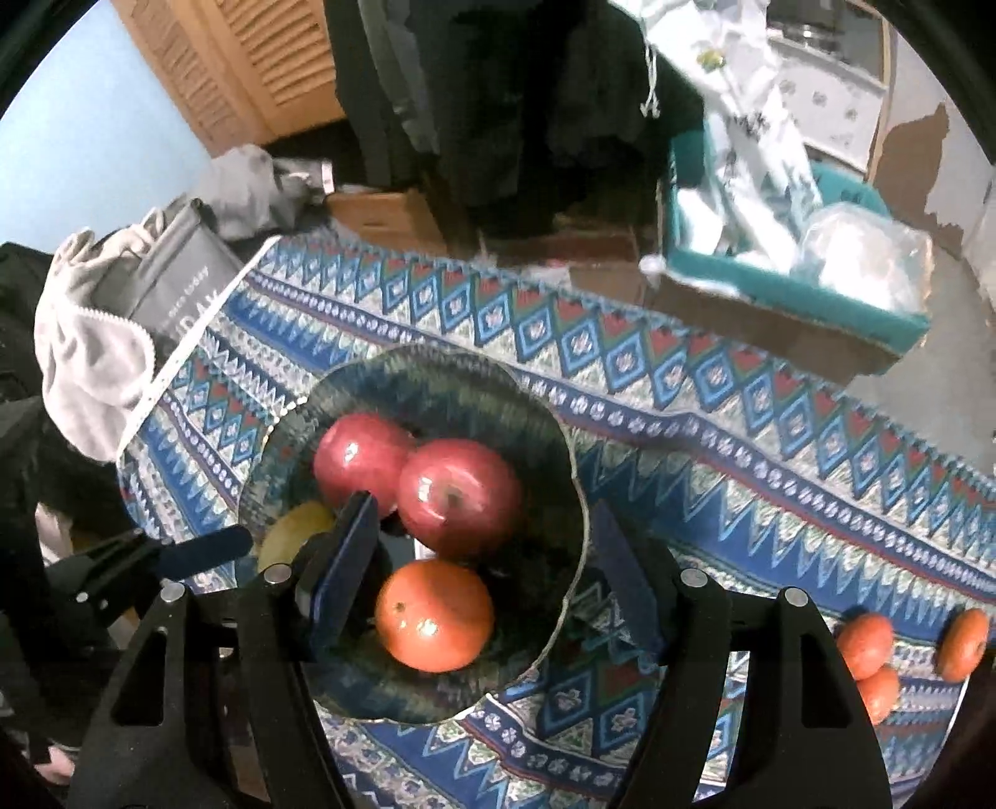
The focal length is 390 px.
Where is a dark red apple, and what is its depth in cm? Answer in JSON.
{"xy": [458, 490], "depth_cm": 19.7}
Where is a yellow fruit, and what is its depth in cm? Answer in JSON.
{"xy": [309, 518], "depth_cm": 22.9}
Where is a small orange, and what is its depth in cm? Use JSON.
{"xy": [434, 613], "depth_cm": 16.7}
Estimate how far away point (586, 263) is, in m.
0.595
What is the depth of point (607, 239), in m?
0.609
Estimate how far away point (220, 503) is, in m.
0.301
